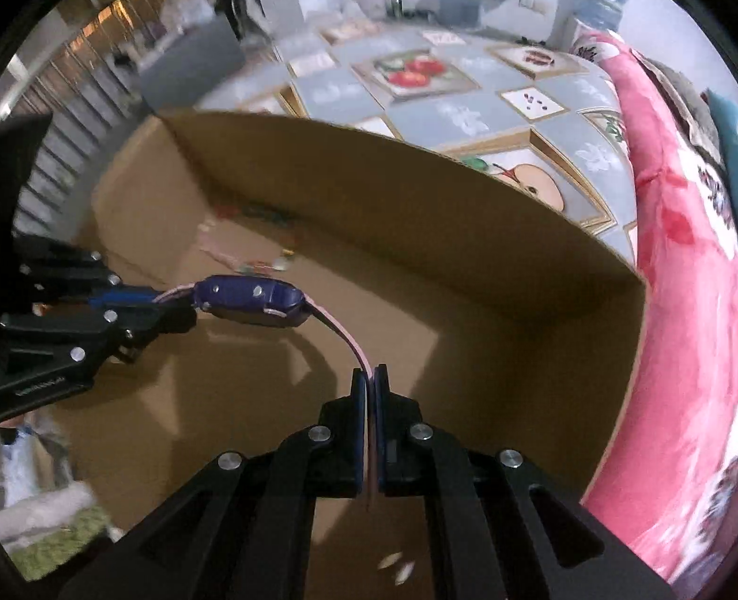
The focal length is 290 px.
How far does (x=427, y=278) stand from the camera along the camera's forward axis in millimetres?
188

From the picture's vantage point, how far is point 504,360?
6.77 inches

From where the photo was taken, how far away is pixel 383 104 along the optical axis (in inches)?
10.08

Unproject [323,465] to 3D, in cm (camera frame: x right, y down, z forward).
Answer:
(-1.2, 4.5, 6.9)

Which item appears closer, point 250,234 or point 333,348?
point 333,348

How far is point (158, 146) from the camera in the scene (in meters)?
0.161

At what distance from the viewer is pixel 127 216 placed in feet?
0.538

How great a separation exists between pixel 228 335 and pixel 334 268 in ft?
0.317

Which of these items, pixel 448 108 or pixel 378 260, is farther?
pixel 448 108

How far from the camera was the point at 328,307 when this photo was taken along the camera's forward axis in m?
0.196

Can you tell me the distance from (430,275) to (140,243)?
236mm

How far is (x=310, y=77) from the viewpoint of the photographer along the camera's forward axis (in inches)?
11.32

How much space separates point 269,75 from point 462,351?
1.391 feet

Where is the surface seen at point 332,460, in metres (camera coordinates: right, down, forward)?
(-0.010, 0.044, 0.071)

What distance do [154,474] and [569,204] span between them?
43.6 centimetres

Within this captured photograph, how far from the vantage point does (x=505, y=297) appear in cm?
15.5

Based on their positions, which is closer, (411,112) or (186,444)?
(186,444)

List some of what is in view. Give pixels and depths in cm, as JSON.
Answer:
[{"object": "patterned desk cloth", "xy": [464, 117], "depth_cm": 23.9}]
